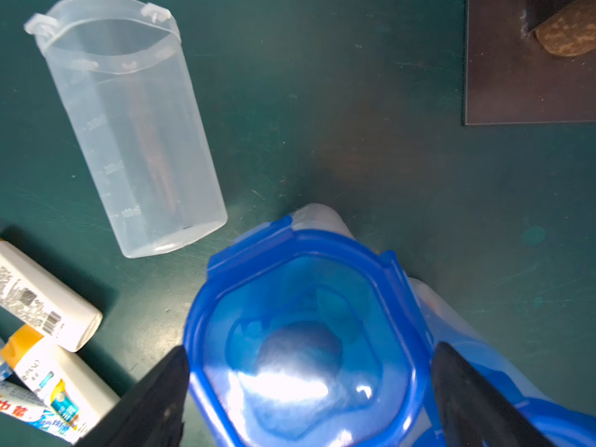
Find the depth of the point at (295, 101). Approximately 227 mm.
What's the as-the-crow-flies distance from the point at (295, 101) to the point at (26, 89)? Straight line: 229 mm.
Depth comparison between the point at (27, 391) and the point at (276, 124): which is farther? That's the point at (27, 391).
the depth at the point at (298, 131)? Approximately 231 mm.
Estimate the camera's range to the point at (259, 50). Somewhere near 223 mm.
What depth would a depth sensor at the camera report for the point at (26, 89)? I'd say 239 mm.
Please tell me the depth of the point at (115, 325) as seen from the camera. Looks like 266 mm.
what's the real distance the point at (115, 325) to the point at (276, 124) Roughly 220 mm in a straight line.
